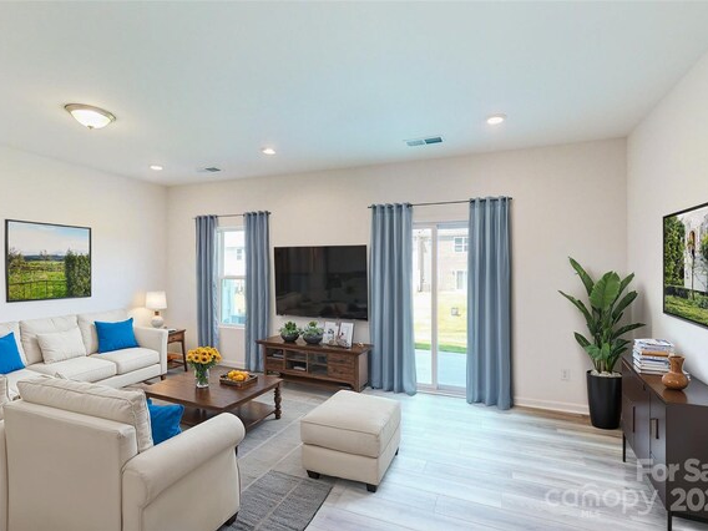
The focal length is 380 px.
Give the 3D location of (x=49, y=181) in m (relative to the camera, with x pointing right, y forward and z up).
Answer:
(-3.57, 4.57, 0.99)

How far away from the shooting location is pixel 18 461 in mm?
1990

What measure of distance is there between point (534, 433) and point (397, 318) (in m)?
1.83

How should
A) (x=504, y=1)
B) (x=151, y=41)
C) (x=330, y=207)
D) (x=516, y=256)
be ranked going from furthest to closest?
1. (x=330, y=207)
2. (x=516, y=256)
3. (x=151, y=41)
4. (x=504, y=1)

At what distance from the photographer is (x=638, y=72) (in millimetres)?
2461

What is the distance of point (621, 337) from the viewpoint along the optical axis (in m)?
3.69

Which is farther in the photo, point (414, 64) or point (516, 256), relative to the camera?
point (516, 256)

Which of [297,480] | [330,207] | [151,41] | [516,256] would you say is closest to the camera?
[151,41]

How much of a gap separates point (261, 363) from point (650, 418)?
4.39 m

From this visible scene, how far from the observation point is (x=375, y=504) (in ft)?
7.89

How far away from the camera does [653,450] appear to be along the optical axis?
7.29 feet

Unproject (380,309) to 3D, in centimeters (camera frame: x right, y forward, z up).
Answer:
(33, 460, -54)

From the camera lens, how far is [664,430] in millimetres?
2031

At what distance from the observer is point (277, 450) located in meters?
3.13

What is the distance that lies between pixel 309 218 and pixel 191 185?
2.20 metres

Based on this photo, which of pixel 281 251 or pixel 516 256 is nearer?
pixel 516 256

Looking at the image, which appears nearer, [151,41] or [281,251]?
[151,41]

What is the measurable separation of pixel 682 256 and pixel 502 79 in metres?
1.73

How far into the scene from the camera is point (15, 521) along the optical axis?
2028 mm

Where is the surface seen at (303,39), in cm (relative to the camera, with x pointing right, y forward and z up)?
(-28, 215, 128)

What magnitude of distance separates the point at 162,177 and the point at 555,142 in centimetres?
510

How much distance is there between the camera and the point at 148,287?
5894mm

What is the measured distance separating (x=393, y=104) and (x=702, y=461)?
296 cm
